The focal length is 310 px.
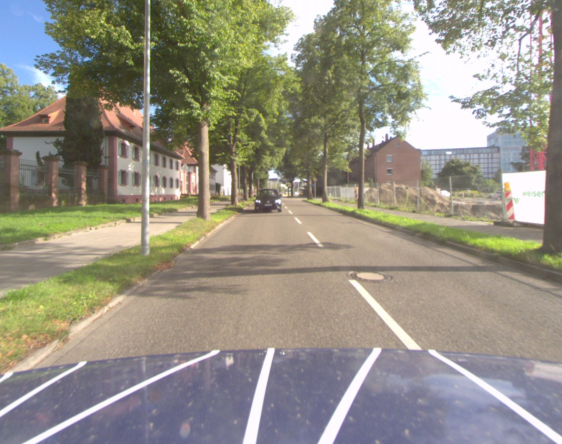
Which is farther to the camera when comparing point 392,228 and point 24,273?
point 392,228

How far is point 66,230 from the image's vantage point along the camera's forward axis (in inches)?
395

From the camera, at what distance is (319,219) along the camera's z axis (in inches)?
686

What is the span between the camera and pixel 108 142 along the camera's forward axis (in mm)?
29529

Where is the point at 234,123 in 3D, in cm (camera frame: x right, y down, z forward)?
(-388, -825, 2555)

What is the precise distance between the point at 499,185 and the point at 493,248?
5.64m

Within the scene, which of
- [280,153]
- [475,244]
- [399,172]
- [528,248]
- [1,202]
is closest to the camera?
[528,248]

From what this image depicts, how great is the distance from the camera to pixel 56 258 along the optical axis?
286 inches

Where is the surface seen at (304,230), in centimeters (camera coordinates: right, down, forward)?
(92, 31, 1266)

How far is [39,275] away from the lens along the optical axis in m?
5.88

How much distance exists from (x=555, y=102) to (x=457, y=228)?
677cm

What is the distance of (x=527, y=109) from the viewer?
855 centimetres

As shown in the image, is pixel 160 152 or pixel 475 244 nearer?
pixel 475 244

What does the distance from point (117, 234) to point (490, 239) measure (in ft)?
38.5

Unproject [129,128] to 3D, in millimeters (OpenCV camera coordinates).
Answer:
(-17112, -10545, 33937)

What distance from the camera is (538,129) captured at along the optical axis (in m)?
8.14

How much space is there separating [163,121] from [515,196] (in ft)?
69.1

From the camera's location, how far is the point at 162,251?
8324mm

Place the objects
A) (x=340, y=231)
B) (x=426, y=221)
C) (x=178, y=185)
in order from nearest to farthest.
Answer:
(x=340, y=231)
(x=426, y=221)
(x=178, y=185)

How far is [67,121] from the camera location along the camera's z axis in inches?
981

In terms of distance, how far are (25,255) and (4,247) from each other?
731mm

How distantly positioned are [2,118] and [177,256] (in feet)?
140

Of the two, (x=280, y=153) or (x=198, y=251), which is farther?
(x=280, y=153)
